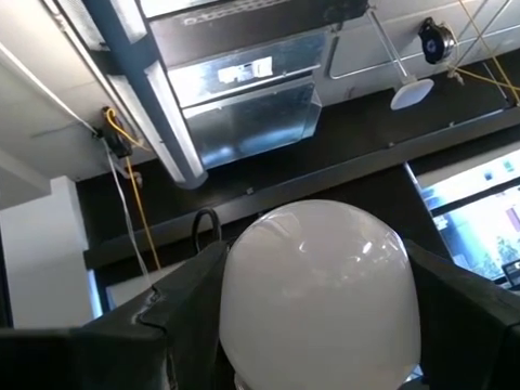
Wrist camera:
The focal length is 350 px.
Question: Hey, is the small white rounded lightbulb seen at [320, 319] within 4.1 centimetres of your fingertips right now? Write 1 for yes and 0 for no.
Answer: 1

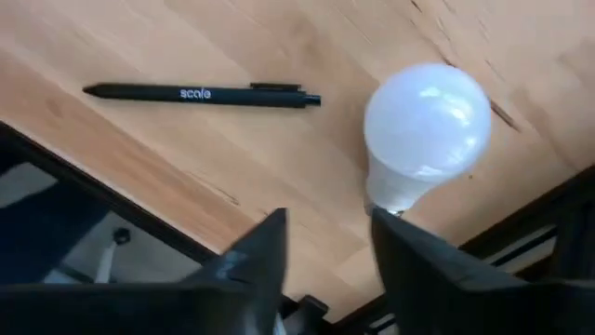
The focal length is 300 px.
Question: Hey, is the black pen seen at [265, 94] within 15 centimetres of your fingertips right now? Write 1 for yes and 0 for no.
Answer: 1

